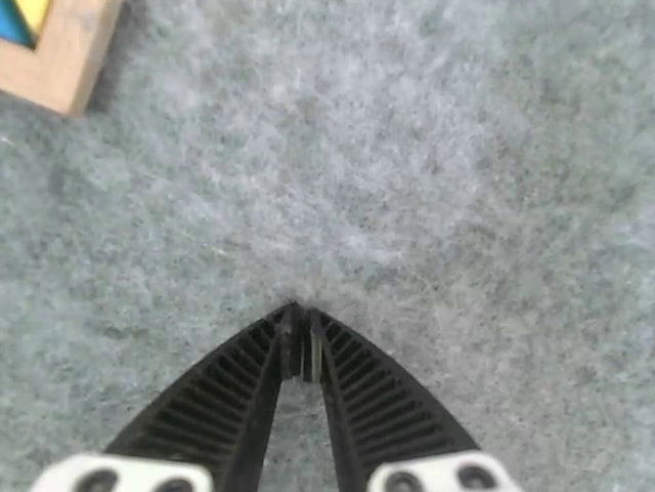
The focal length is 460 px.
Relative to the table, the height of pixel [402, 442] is 4.2 cm.
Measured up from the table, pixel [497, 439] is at 0.0 cm.
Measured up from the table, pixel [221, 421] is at 3.3 cm.
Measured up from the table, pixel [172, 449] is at 4.1 cm.
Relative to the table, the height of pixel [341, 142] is 0.0 cm.
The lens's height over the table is 11.4 cm.
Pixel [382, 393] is 2.8 cm above the table.
